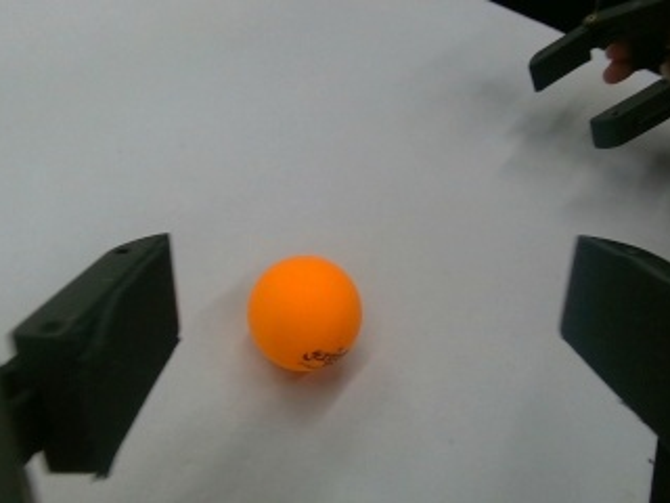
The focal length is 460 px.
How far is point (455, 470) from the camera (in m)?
0.157
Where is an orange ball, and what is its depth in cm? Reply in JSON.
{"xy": [304, 307], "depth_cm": 14.6}
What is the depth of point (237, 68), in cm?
29.5
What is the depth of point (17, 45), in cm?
26.5
